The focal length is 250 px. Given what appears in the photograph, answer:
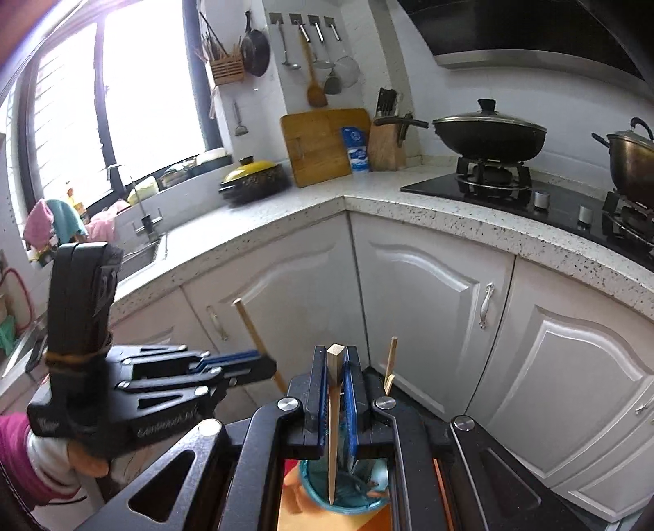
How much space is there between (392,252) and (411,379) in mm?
472

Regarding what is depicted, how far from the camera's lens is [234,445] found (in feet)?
0.191

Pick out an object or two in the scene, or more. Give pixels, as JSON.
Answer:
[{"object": "teal cup", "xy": [343, 496]}, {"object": "pale chopstick", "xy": [334, 429]}]

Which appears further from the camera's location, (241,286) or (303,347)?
(303,347)

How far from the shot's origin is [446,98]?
29.80 inches

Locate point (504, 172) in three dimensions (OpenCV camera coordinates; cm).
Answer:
(47.7, -26.6, 53.0)

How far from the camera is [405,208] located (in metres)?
0.489

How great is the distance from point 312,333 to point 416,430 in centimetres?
71.5

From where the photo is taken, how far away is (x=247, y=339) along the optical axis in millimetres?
617

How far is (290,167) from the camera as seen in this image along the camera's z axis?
858 mm

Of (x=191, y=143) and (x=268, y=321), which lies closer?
(x=268, y=321)

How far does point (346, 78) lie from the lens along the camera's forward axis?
0.845 meters

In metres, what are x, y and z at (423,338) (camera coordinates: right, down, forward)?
(0.267, 0.197, 0.636)

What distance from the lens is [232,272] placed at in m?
0.547

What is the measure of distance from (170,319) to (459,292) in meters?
0.637

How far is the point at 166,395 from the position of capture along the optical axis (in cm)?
10.0

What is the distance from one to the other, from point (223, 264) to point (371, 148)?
28.13 inches
